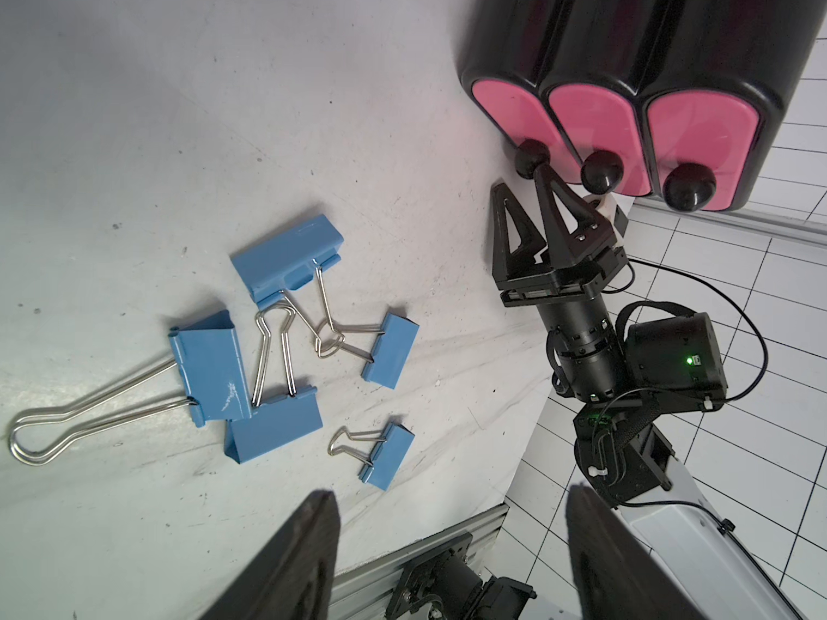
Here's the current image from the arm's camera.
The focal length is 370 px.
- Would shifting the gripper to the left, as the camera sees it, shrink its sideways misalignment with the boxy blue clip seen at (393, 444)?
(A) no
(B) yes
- B
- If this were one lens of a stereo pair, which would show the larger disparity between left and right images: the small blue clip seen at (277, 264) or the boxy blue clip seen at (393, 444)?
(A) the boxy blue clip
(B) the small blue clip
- B
